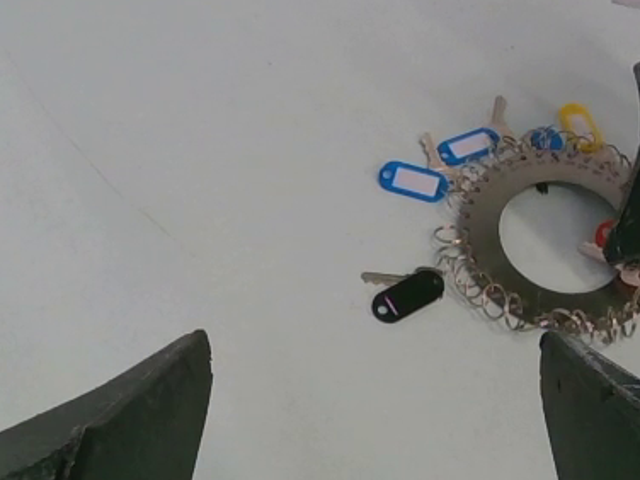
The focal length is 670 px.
3D distance between point (244, 251) and point (16, 331): 144 millimetres
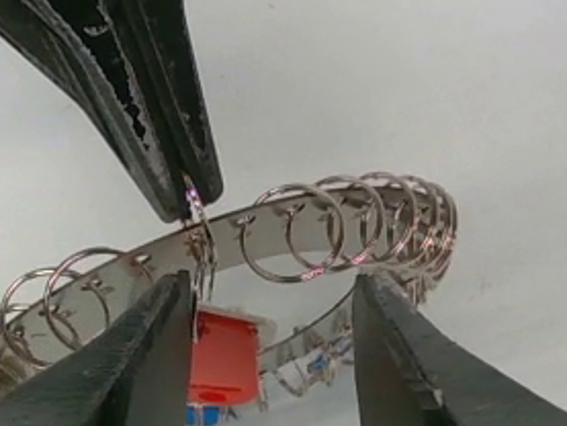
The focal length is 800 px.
3D distance between point (13, 99) and point (561, 404): 293 millimetres
